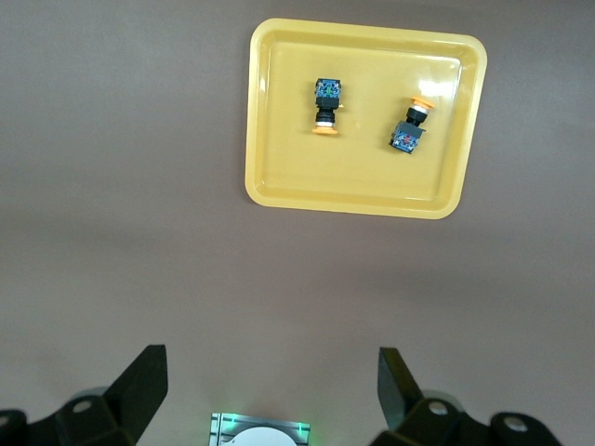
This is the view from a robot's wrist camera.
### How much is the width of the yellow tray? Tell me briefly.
Edge to edge, the yellow tray spans 332 mm.

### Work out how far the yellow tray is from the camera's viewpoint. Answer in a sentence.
Seen from the camera, the yellow tray lies at a depth of 573 mm.

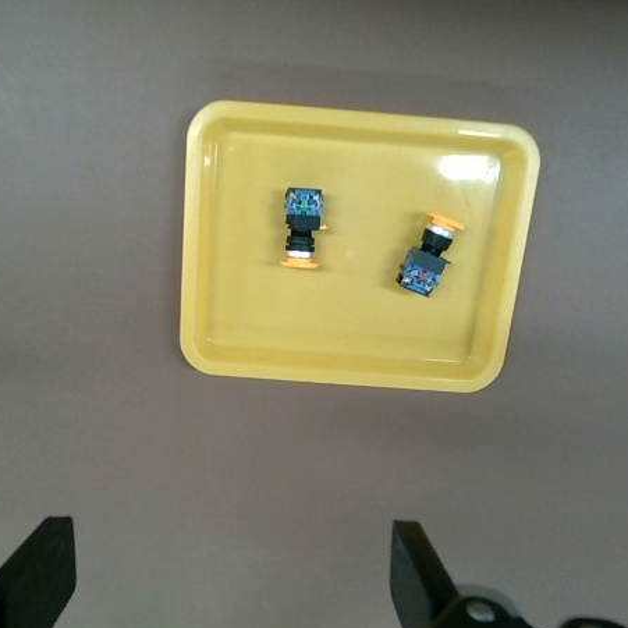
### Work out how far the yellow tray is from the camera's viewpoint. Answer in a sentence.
Seen from the camera, the yellow tray lies at a depth of 573 mm.

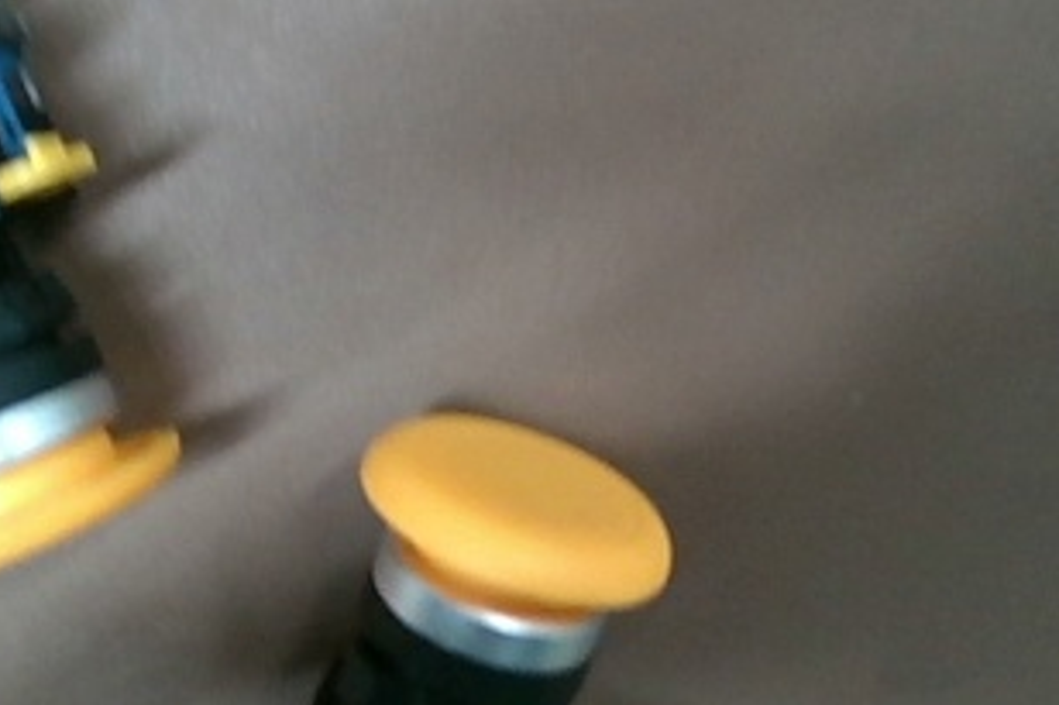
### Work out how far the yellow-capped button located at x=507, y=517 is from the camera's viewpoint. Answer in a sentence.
Seen from the camera, the yellow-capped button located at x=507, y=517 lies at a depth of 149 mm.

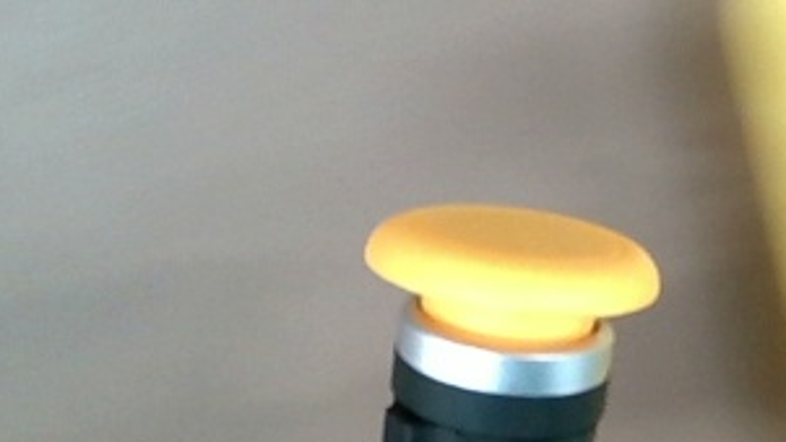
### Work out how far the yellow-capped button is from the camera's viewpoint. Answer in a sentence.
Seen from the camera, the yellow-capped button lies at a depth of 126 mm.

